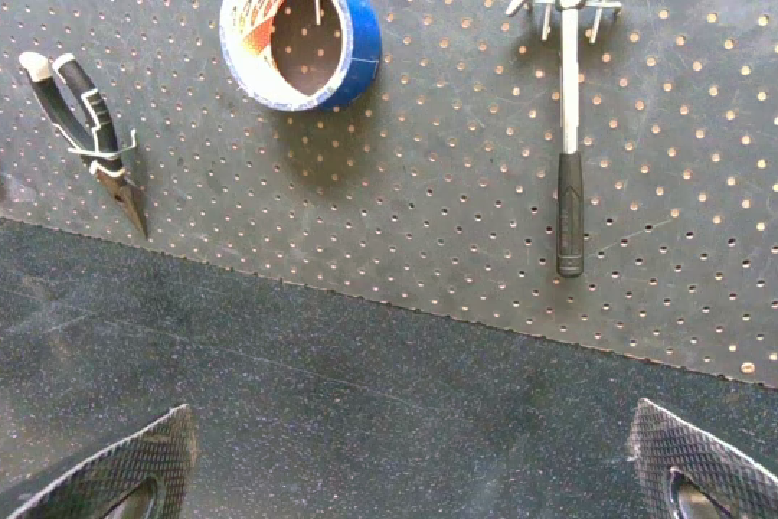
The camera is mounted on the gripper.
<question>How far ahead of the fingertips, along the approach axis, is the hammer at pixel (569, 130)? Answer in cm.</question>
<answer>23.6 centimeters</answer>
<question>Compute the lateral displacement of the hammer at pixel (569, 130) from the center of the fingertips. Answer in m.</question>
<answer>right: 0.095 meters</answer>
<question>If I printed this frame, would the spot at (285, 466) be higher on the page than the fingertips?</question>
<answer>no</answer>
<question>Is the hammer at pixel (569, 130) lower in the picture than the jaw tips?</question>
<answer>no</answer>
